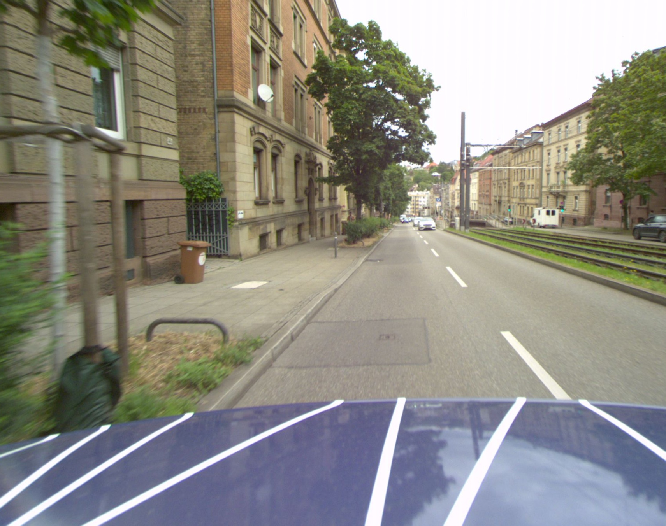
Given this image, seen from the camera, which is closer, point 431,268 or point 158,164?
point 158,164

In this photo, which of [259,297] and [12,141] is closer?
[12,141]

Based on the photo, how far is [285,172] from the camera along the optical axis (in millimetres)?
15889

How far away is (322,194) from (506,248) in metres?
12.8

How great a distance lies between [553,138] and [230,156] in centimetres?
5550

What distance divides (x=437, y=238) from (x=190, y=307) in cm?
1943

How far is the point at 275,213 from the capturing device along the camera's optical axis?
15.0 metres

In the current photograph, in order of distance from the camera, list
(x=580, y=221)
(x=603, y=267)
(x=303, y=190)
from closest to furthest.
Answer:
1. (x=603, y=267)
2. (x=303, y=190)
3. (x=580, y=221)

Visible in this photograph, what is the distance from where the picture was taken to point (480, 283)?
315 inches

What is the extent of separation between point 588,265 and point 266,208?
11320 mm

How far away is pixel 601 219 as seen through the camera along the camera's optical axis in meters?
36.3

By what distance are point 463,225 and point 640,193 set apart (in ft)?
47.7

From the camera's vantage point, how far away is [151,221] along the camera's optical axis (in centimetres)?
813

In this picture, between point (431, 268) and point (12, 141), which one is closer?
point (12, 141)

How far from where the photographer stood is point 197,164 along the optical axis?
11.8 metres

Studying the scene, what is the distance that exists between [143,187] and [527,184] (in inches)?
2687

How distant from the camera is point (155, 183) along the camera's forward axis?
8213mm

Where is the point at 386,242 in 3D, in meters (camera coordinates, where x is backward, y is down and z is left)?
(-22.10, -1.25, -3.50)

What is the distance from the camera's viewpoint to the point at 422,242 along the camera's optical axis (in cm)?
2068

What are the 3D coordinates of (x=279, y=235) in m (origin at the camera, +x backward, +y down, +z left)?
(-15.99, -1.25, 2.15)

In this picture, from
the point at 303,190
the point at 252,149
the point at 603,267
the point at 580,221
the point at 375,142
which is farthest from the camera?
the point at 580,221

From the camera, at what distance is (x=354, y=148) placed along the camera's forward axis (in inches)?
587

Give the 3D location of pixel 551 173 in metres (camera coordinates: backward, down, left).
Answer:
(-50.04, -14.11, -35.00)
